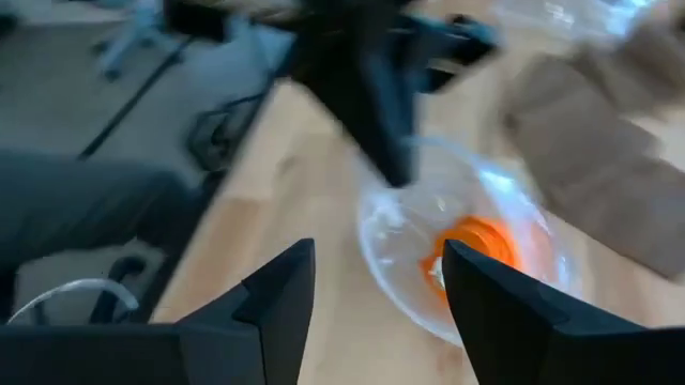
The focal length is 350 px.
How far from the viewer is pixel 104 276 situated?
1.137 meters

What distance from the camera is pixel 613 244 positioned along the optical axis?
0.248 metres

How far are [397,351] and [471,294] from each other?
0.167 metres

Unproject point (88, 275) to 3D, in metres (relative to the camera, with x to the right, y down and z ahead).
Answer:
(-0.876, 0.277, 1.155)

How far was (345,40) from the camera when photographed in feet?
0.497

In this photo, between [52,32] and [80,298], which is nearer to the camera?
[80,298]

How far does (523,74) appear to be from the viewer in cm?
37.3

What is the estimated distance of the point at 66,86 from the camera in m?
2.006

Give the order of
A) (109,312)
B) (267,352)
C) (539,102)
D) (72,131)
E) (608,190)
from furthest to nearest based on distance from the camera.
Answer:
(72,131)
(109,312)
(539,102)
(608,190)
(267,352)

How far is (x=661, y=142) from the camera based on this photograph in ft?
0.959

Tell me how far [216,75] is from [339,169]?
1.734 metres

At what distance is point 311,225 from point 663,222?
0.873 feet

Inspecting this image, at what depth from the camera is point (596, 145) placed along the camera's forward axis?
0.291 m

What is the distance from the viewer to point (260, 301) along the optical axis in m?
0.067

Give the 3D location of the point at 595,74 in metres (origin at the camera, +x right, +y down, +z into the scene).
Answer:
(0.247, -0.119, 0.342)

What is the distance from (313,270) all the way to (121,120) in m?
2.002

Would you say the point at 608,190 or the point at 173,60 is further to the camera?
the point at 173,60
